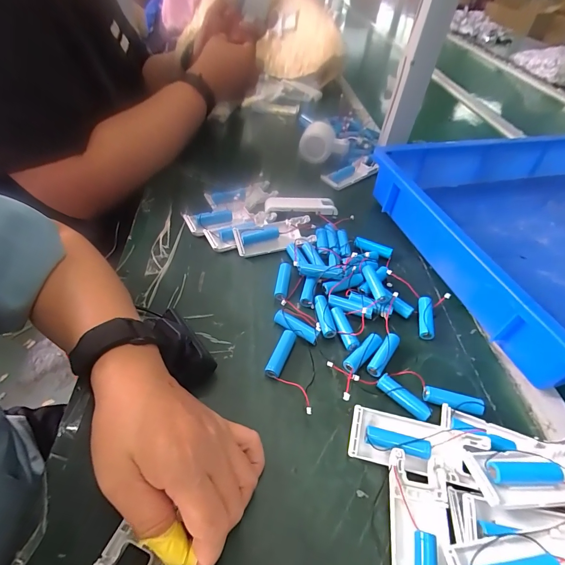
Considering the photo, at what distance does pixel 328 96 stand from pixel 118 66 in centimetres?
45.5

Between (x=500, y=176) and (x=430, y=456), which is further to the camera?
(x=500, y=176)

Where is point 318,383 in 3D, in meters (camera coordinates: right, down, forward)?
(0.034, 0.095, 0.308)

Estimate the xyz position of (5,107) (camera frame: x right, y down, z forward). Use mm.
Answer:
(-322, -204, 383)

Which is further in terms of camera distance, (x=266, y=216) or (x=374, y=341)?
(x=266, y=216)

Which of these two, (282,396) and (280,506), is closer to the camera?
(280,506)

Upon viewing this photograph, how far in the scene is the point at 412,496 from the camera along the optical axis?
0.244m

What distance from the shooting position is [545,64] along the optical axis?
1.084 m

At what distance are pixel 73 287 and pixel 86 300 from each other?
0.016 meters

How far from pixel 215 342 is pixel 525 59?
140.3 cm

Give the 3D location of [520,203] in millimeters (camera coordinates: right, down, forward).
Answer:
(377, -125, 521)

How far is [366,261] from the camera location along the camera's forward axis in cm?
39.0

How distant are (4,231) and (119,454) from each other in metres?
0.203

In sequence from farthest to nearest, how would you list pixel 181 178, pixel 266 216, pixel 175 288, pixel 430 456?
pixel 181 178
pixel 266 216
pixel 175 288
pixel 430 456

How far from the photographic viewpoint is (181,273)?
392 millimetres

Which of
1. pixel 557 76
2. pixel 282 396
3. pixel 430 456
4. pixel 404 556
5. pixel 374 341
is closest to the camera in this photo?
pixel 404 556

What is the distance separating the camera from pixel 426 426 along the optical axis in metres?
0.272

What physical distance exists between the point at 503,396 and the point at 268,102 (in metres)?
0.732

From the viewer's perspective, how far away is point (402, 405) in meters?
0.295

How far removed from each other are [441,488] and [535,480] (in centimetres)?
6.6

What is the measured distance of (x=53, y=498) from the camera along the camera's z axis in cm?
23.2

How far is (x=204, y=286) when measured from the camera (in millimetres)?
382

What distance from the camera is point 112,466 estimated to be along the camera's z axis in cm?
18.8
